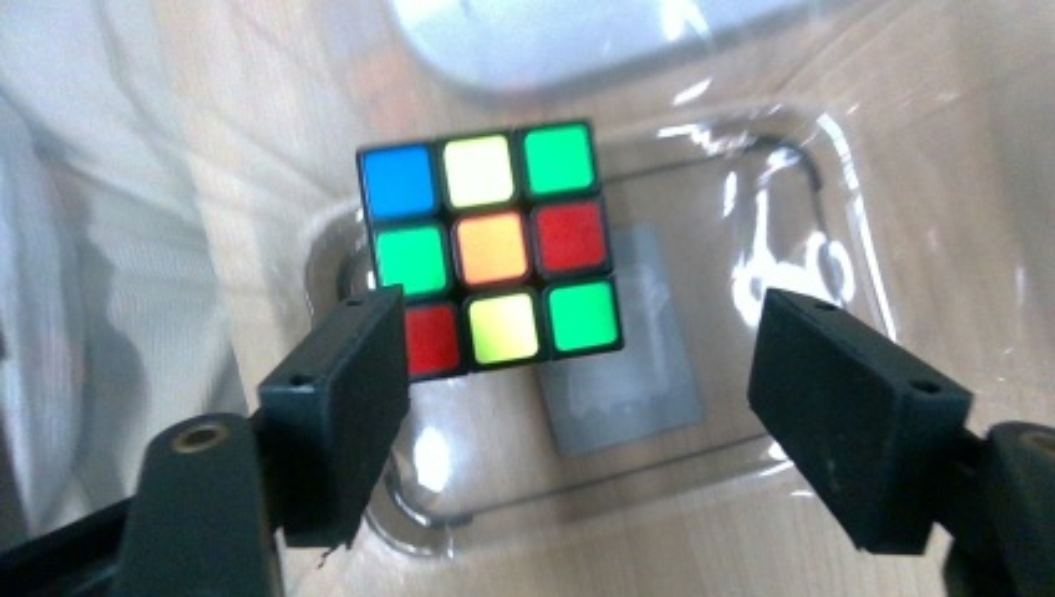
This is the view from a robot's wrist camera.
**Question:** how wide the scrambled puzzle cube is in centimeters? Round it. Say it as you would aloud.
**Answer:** Five centimetres

